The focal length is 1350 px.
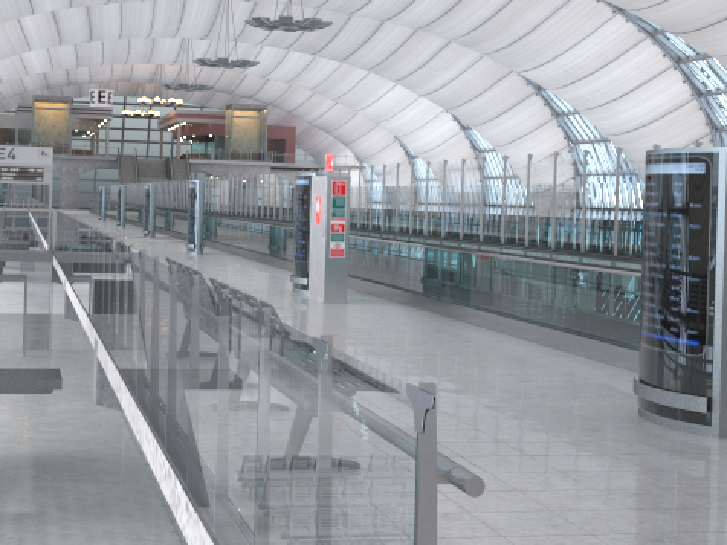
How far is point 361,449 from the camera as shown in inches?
134

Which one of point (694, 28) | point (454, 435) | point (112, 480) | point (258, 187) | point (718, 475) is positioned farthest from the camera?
point (694, 28)

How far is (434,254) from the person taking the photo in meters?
18.5

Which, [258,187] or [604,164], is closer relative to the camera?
[604,164]

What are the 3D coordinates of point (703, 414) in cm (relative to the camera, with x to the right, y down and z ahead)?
(220, 92, 897)

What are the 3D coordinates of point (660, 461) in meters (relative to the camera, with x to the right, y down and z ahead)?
(1.72, 1.09, 8.02)

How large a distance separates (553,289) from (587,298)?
34.0 inches

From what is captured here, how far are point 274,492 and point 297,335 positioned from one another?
0.62m

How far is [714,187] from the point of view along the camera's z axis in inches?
349

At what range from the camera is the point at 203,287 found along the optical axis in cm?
626

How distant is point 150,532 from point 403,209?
7843mm

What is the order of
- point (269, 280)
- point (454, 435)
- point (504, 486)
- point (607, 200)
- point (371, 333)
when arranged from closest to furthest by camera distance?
point (504, 486) → point (454, 435) → point (371, 333) → point (607, 200) → point (269, 280)

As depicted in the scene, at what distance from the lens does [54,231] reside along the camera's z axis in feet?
104

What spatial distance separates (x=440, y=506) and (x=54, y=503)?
2286cm

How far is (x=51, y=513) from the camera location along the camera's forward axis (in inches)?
1072

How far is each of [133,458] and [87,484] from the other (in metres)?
3.17

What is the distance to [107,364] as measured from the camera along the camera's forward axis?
12.7 meters

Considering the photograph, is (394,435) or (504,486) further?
(504,486)

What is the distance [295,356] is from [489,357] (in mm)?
8999

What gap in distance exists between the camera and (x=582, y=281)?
1373 centimetres

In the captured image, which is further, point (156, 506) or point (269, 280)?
point (156, 506)

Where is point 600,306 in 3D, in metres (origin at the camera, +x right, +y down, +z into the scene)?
(2.30, 0.32, 13.31)

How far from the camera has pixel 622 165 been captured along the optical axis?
16.4m
